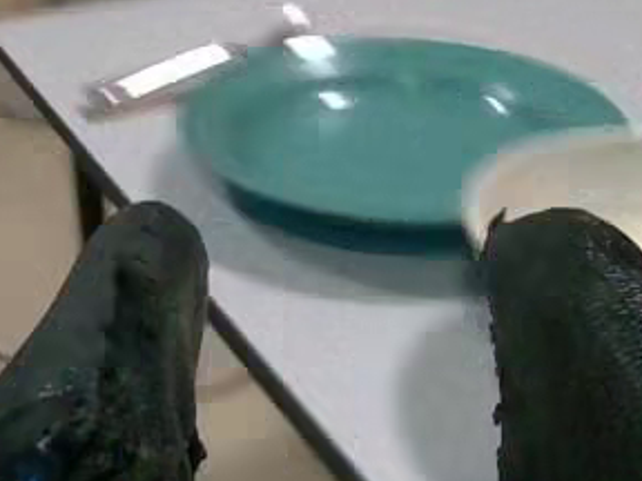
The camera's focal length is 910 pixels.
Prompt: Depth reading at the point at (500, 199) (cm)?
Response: 36.5 centimetres

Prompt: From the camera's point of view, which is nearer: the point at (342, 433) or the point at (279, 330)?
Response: the point at (342, 433)

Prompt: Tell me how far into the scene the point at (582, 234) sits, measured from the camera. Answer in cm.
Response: 8.0 centimetres

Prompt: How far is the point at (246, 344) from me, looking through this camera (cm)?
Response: 37.8 centimetres

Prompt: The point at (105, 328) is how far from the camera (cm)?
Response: 7.2 centimetres

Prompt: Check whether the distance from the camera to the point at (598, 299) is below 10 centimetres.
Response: yes

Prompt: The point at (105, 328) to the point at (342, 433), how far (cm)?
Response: 26.7 centimetres

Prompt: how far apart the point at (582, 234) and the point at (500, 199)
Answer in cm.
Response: 28.9 centimetres

